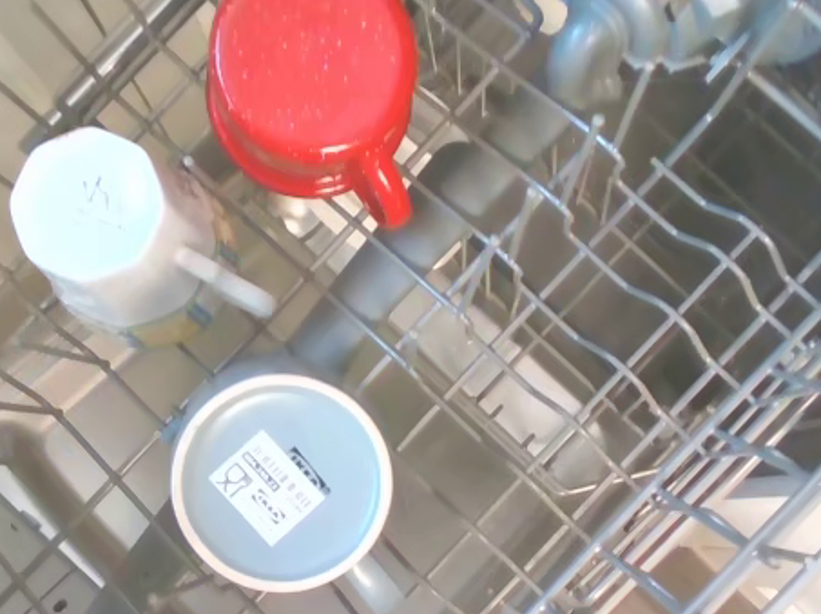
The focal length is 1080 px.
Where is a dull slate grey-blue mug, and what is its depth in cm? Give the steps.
Location: (285, 486)
Opposite edges: (172, 497), (392, 480)
Apparent size = √((392 - 172)² + (497 - 480)²) = 221 px
Real size ≈ 7.5 cm
Distance = focal length · real size / apparent size = 1080 · 7.5 / 221 = 36.7 cm
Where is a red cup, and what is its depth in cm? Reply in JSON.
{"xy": [314, 80], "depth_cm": 44.7}
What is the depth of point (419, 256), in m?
0.495
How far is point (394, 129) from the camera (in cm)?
45.9
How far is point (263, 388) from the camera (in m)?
0.368
